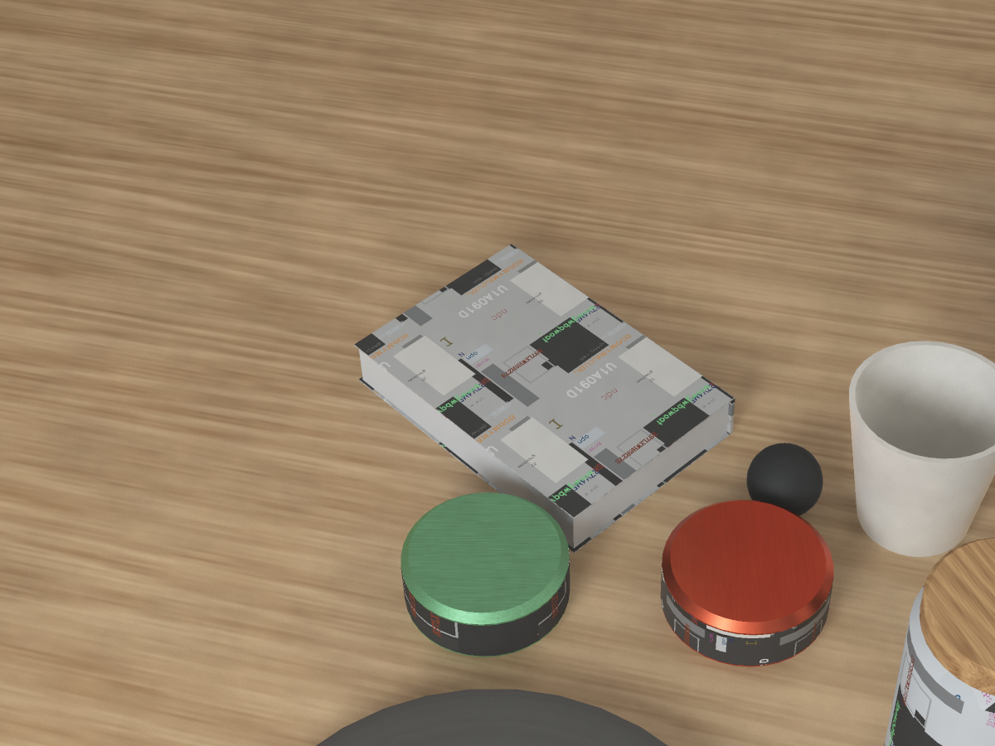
the cup near 928,421 range from camera (millimeters): 959
distance from camera to the can near 746,583 (millimeters): 893
estimated depth of the book near 546,393 (millimeters): 998
distance camera to the ball near 785,477 (millimeters): 939
camera depth of pixel 622,423 (millimeters): 979
excess range of pixel 901,71 relative to pixel 730,541 (millimeters): 325
depth to pixel 877,709 (millimeters): 881
